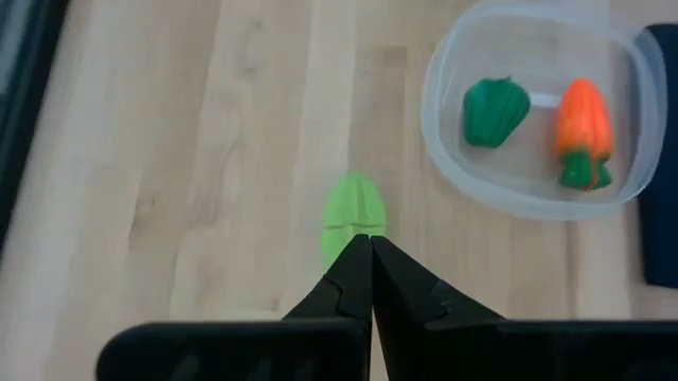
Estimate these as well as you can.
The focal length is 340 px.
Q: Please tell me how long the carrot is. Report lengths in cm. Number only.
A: 9.1
